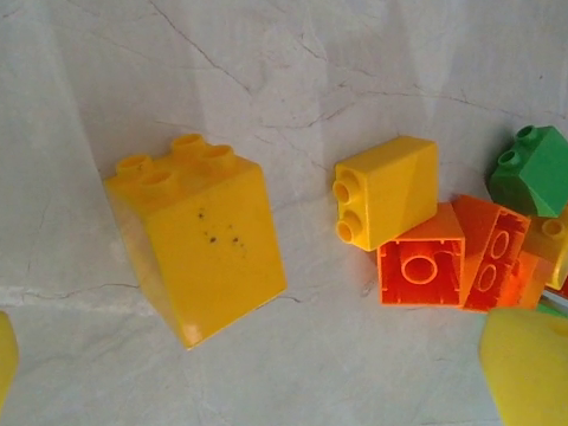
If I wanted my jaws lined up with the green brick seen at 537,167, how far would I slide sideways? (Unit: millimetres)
right 132
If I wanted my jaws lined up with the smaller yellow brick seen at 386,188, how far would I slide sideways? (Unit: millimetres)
right 50
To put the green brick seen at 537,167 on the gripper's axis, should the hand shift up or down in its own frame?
down
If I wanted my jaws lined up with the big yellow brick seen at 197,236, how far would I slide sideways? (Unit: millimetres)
left 11
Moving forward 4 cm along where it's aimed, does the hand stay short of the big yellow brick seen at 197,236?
no
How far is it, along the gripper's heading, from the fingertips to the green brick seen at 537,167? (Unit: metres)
0.117
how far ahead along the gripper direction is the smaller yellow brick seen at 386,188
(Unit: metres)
0.075
